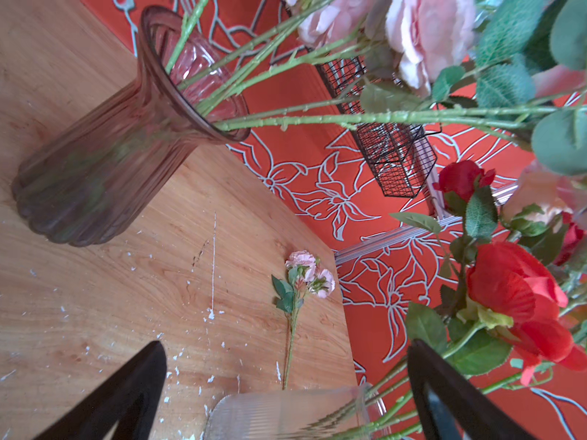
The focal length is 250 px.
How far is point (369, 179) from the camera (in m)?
0.724
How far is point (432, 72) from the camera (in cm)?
16.7
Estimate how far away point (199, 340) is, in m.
0.336
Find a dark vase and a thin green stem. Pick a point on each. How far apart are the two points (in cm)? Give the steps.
Dark vase: pixel (84, 185), depth ≈ 20.5 cm
Thin green stem: pixel (189, 20), depth ≈ 18.2 cm
Difference in the image plane ≈ 14.7 cm
Depth difference = 20.5 − 18.2 = 2.3 cm
Straight-line distance = √(difference in the image plane² + depth difference²) = √(14.7² + 2.3²) = 14.9 cm
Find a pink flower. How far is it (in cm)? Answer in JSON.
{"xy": [427, 26], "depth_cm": 15.2}
